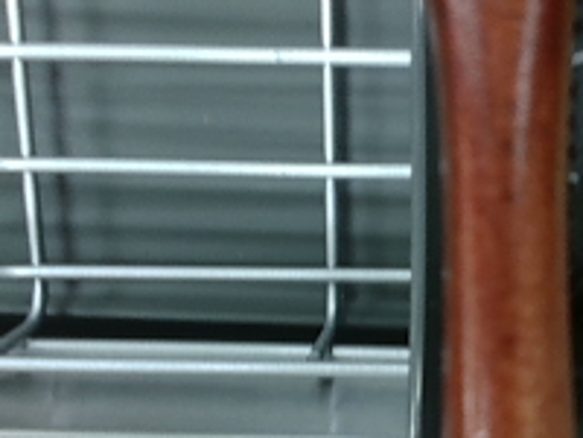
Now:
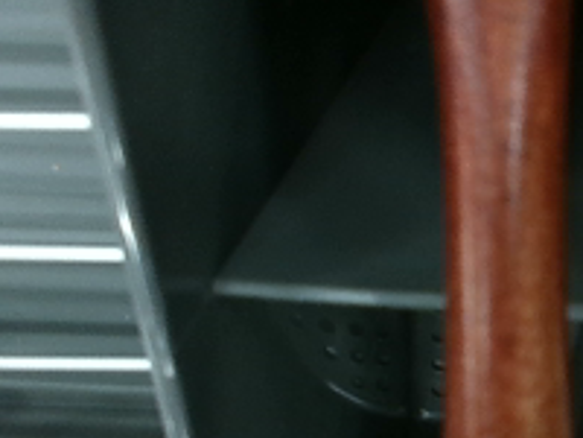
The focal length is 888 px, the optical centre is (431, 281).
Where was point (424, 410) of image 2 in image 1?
hidden
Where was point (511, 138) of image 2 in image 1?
moved
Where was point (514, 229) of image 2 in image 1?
moved
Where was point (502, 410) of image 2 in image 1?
moved
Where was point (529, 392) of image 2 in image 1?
moved
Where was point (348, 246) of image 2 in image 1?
out of view
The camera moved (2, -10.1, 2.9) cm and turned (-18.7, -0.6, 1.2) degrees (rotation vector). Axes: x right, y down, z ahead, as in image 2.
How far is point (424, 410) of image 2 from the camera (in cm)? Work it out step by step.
Same point in image 1: hidden, so can't triangulate
Depth ≈ 21.0 cm
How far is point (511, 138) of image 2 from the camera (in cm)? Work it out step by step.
Same point in image 1: it moved, so can't triangulate
Depth ≈ 7.8 cm
